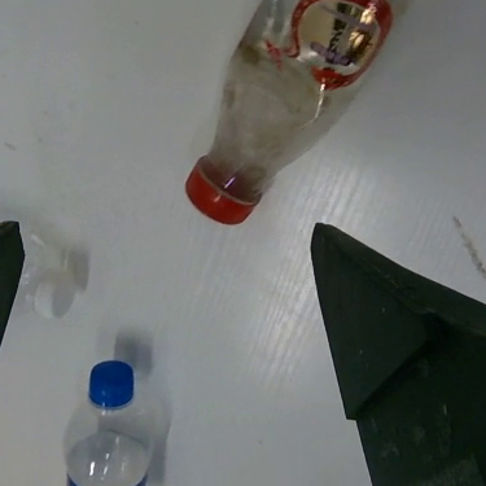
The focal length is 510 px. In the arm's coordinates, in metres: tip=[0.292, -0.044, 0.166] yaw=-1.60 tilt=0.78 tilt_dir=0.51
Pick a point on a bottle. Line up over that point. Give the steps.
Bottle: pixel (109, 437)
Where the gripper would land: (295, 154)
Offset right in the image: about -0.111 m
Offset up in the image: about -0.201 m
Image right, in the arm's axes = (cos(yaw), sin(yaw)) = (cos(-1.60), sin(-1.60)) = (-0.029, -1.000)
Image up, in the arm's axes = (-sin(yaw), cos(yaw)) = (1.000, -0.029)
Move = offset right * image right + offset up * image up = -0.111 * (-0.029, -1.000) + (-0.201) * (1.000, -0.029) = (-0.198, 0.117) m
Target = tip + move = (0.292, -0.044) + (-0.198, 0.117) = (0.094, 0.073) m
Length of the move = sqrt((-0.198)^2 + 0.117^2) = 0.230 m
Lined up before the move (within 0.02 m)? 0.230 >= 0.02, so no
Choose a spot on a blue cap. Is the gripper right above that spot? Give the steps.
Blue cap: pixel (112, 376)
Where the gripper would land: (295, 154)
Offset right in the image: about -0.110 m
Offset up in the image: about -0.155 m
Image right, in the arm's axes = (cos(yaw), sin(yaw)) = (cos(-1.60), sin(-1.60)) = (-0.029, -1.000)
Image up, in the arm's axes = (-sin(yaw), cos(yaw)) = (1.000, -0.029)
Move = offset right * image right + offset up * image up = -0.110 * (-0.029, -1.000) + (-0.155) * (1.000, -0.029) = (-0.152, 0.114) m
Target = tip + move = (0.292, -0.044) + (-0.152, 0.114) = (0.140, 0.070) m
Length of the move = sqrt((-0.152)^2 + 0.114^2) = 0.190 m
Lined up (within 0.02 m)? 0.190 >= 0.02, so no
